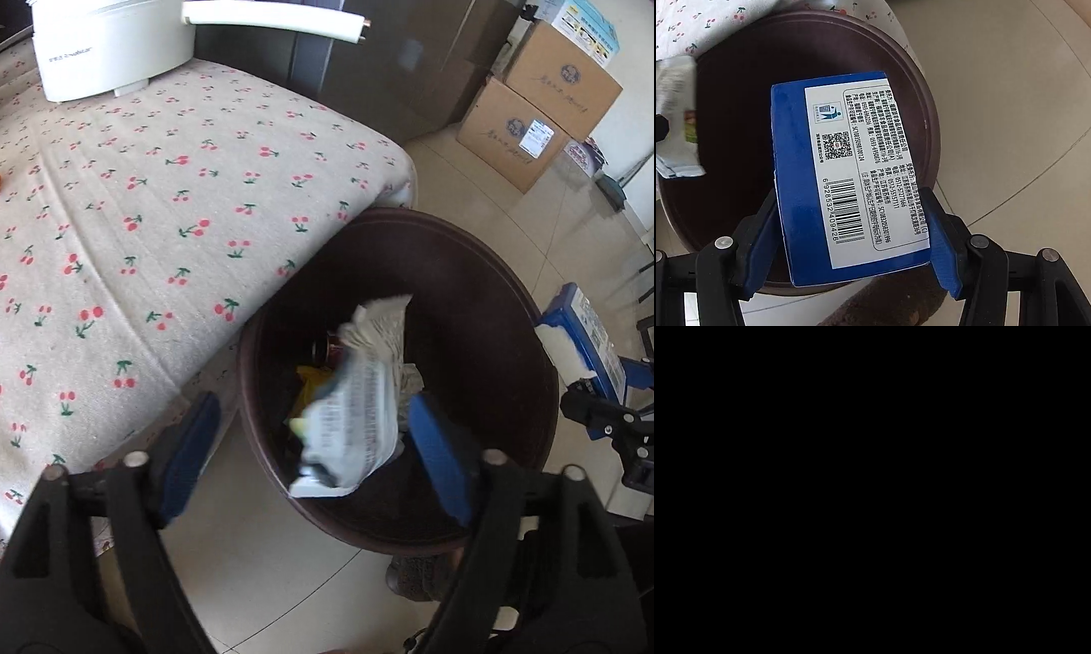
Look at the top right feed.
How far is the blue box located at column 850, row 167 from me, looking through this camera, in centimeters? 10.0
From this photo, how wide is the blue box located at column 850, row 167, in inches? 2.2
